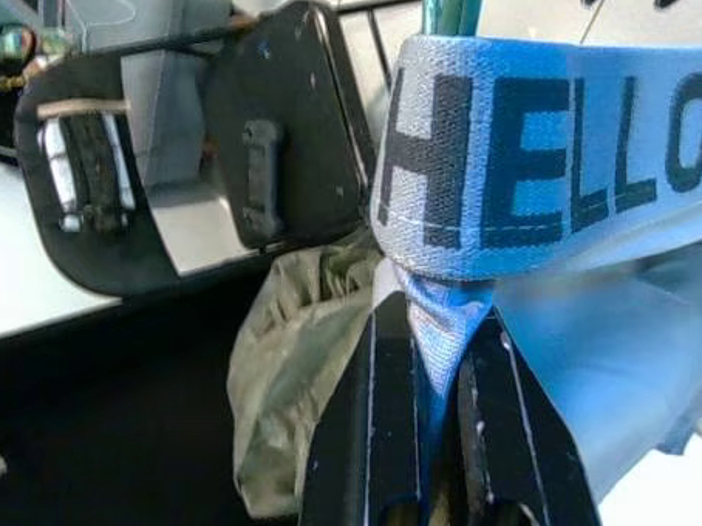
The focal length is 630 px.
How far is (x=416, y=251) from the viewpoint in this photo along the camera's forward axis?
0.09 metres

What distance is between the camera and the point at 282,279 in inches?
43.44

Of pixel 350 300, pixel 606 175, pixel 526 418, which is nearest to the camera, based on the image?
pixel 526 418

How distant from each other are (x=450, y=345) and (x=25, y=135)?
1106 mm

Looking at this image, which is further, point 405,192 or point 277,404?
point 277,404

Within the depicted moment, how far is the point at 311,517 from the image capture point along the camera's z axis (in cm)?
6.9

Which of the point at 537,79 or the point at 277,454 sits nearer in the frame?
the point at 537,79

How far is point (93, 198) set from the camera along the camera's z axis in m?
1.00

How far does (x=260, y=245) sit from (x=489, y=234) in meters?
1.08

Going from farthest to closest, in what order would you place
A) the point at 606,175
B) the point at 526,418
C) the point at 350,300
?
the point at 350,300
the point at 606,175
the point at 526,418

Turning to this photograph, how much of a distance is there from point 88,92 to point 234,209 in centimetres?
31.9

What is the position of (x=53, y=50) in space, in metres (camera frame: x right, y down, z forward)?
(-0.679, -0.486, 1.422)

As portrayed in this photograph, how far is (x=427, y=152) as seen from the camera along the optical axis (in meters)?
0.09

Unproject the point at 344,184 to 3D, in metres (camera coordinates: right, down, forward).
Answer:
(-0.011, -0.126, 1.002)

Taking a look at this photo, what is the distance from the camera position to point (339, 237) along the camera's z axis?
1.07m

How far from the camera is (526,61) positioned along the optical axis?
8.0cm

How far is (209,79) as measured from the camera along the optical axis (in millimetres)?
1189

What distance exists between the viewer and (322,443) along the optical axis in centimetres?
7.6

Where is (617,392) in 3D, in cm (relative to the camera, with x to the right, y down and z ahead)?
(5.7, 2.7, 13.2)

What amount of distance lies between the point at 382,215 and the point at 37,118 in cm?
108.1

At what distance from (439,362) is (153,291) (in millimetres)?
1035
